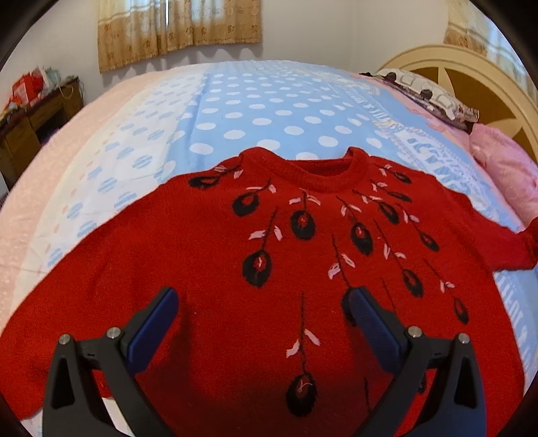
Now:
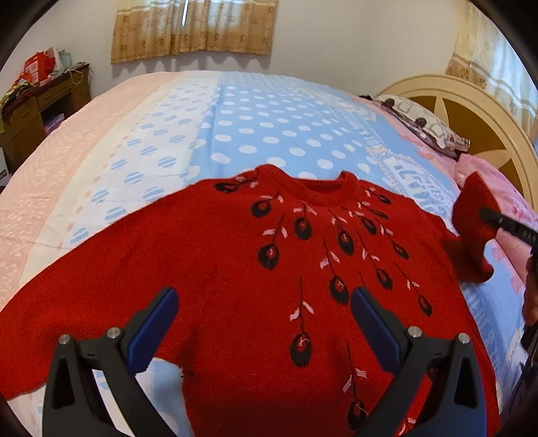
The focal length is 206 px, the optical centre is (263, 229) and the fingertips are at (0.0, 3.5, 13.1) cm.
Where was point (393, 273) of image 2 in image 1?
[422, 273]
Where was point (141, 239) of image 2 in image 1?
[110, 256]
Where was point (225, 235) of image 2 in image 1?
[200, 244]
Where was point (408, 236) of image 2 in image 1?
[435, 222]
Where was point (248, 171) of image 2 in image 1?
[230, 158]
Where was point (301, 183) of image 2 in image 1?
[298, 165]
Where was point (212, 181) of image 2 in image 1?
[187, 175]
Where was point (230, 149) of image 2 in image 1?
[214, 137]
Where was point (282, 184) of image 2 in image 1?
[274, 169]
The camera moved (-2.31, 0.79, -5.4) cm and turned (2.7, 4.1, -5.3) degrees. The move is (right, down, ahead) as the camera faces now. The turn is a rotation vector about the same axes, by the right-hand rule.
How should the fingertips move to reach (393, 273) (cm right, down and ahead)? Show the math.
In image 1: (422, 273)
Lens distortion: too large to triangulate
Depth ≈ 20.4 cm
Right of the camera ≈ 15.3 cm
Down from the camera ≈ 5.2 cm
Offset = (right, down, depth) − fingertips = (15.3, 5.2, 20.4) − (0.0, 3.5, 13.1) = (15.3, 1.7, 7.3) cm
Would the fingertips close on that exact spot? no
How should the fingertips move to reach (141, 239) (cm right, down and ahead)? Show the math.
In image 1: (110, 256)
Lens distortion: too large to triangulate
Depth ≈ 18.5 cm
Right of the camera ≈ -12.5 cm
Down from the camera ≈ 1.0 cm
Offset = (right, down, depth) − fingertips = (-12.5, 1.0, 18.5) − (0.0, 3.5, 13.1) = (-12.5, -2.5, 5.4) cm
Would the fingertips close on that exact spot? no
